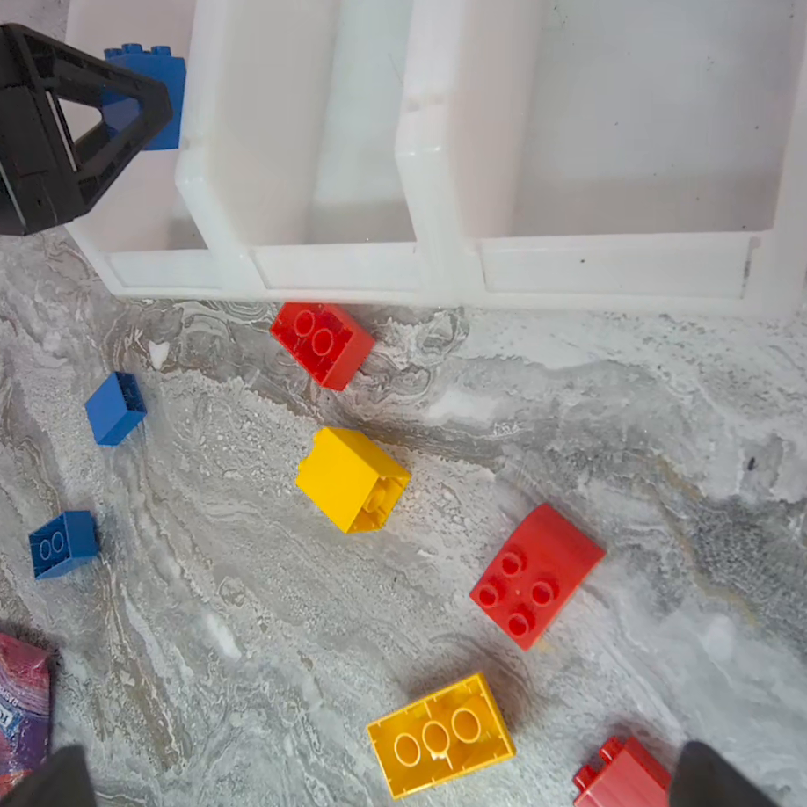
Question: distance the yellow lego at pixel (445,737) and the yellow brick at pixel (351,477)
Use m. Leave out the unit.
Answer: 0.115

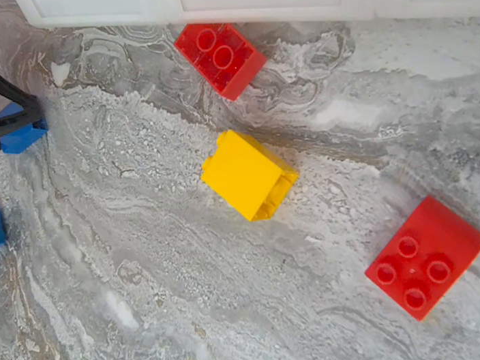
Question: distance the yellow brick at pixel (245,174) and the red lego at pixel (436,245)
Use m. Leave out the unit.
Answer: 0.097

